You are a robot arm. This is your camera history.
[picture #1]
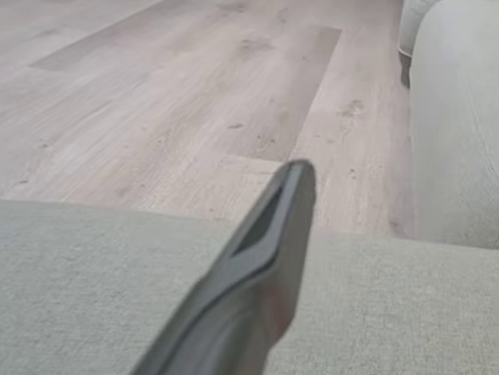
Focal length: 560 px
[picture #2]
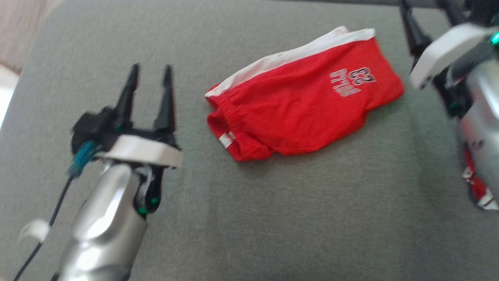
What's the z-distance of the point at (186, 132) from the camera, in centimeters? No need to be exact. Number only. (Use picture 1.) 134
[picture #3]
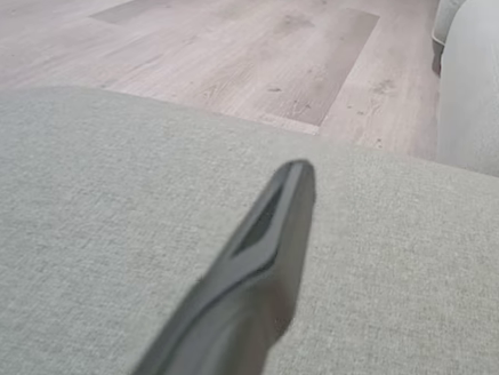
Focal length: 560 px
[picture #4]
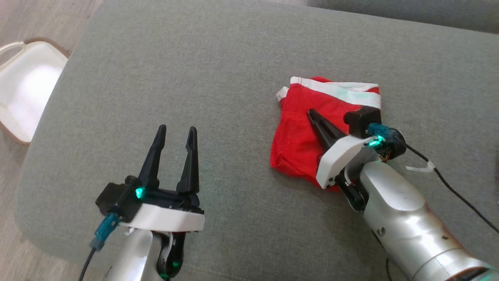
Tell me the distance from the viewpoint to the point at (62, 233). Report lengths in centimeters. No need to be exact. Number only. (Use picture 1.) 39
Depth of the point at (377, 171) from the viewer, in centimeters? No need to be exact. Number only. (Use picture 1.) 123
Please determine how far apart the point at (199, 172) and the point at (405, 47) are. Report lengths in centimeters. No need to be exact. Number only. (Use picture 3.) 172
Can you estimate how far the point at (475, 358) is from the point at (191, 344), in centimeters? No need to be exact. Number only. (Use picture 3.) 21
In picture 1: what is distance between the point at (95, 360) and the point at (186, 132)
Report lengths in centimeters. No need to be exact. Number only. 108
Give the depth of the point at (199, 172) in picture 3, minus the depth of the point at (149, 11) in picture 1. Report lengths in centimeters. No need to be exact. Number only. -182
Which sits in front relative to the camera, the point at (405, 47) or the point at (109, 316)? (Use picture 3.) point at (109, 316)
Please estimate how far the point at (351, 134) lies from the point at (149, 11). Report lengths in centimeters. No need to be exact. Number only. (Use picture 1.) 114
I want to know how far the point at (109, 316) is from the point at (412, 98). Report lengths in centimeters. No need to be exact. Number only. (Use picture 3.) 139
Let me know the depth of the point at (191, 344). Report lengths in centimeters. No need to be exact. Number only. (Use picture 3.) 7
